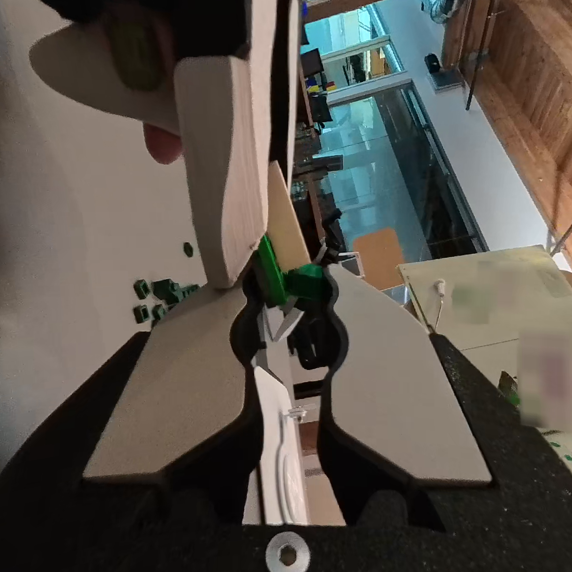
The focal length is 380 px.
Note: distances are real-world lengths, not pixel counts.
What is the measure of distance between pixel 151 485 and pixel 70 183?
5.64 inches

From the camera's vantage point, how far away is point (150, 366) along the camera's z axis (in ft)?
0.273

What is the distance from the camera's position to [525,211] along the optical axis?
13.766 ft

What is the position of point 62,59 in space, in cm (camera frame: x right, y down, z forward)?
(-5.3, -5.4, 9.2)

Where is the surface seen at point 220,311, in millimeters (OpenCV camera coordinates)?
(-17, 7, 100)

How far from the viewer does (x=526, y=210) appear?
164.98 inches

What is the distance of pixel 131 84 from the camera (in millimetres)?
89

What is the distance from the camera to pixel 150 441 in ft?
0.221

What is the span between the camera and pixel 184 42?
7.6cm

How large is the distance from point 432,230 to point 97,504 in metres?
4.828

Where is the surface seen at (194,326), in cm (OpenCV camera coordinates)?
(-2.3, 1.0, 9.5)

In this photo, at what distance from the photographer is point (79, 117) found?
17.9 cm

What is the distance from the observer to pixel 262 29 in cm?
8.5

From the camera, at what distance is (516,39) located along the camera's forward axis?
4.470m

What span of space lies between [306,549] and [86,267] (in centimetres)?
14.6
